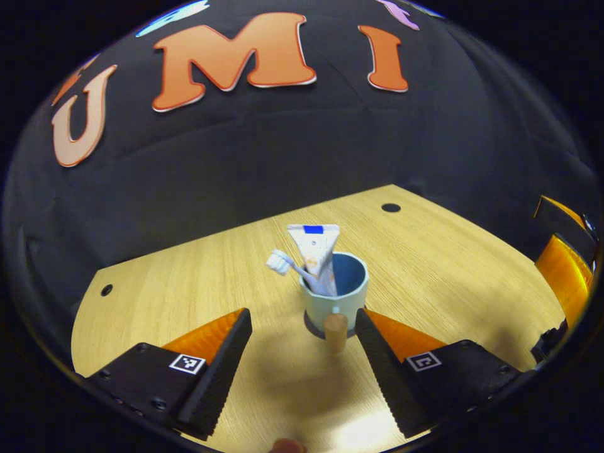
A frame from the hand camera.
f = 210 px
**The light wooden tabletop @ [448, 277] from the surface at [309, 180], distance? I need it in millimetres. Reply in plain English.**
The distance of the light wooden tabletop @ [448, 277] from the surface at [309, 180] is about 446 millimetres.

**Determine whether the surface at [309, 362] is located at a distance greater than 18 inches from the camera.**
no

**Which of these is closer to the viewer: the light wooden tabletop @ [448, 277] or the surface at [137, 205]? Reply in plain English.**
Of the two, the light wooden tabletop @ [448, 277] and the surface at [137, 205], the one nearest the camera is the light wooden tabletop @ [448, 277].

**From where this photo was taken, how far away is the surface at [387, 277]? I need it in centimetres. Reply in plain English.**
The range from the camera to the surface at [387, 277] is 35.5 centimetres.

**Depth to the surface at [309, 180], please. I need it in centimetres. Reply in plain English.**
Along the camera's viewing axis, the surface at [309, 180] is 54.8 centimetres out.

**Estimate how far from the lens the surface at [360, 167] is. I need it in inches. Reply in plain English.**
From the viewpoint of this photo, the surface at [360, 167] is 22.6 inches away.

